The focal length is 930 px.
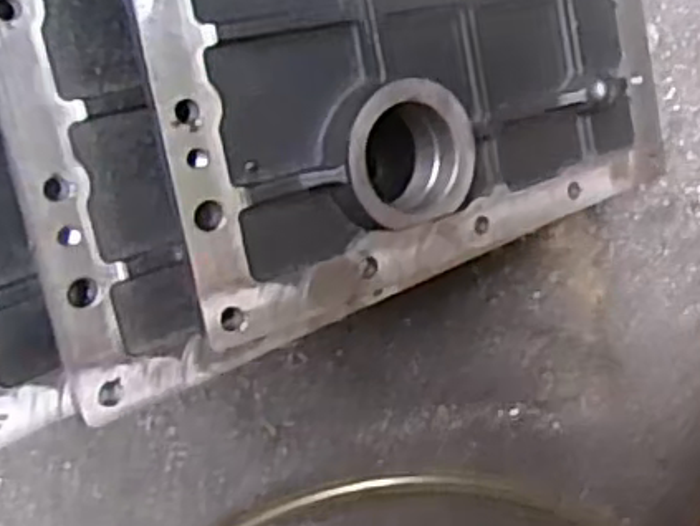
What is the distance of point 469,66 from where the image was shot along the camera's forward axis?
379 millimetres

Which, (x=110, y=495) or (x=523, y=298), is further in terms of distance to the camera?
(x=110, y=495)

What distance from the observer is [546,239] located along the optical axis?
0.483 metres

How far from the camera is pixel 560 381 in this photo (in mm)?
503

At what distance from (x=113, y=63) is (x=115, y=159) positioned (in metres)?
0.034

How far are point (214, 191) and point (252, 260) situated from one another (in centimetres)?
2.8

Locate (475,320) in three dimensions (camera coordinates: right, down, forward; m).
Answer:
(0.068, 0.030, 0.501)

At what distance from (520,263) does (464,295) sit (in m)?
0.034

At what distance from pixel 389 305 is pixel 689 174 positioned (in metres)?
0.171

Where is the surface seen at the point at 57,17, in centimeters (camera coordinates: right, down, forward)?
(-9.5, -8.1, 31.7)

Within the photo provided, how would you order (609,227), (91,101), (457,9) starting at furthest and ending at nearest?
(609,227), (457,9), (91,101)

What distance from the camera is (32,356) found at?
1.178 ft

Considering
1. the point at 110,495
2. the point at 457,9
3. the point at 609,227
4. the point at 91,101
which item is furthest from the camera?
the point at 110,495

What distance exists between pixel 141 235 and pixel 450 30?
0.144 metres

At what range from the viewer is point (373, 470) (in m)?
0.531

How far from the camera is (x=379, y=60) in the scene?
357mm

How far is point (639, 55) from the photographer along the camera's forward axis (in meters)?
0.438

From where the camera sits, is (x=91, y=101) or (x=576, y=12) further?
(x=576, y=12)

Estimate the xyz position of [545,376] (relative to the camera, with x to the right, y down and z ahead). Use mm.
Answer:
(106, 61, 504)

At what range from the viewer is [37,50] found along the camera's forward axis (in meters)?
0.314

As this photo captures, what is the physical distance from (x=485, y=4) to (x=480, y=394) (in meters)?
0.224

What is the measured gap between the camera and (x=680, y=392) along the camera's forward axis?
1.612ft

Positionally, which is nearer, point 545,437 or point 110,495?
point 545,437
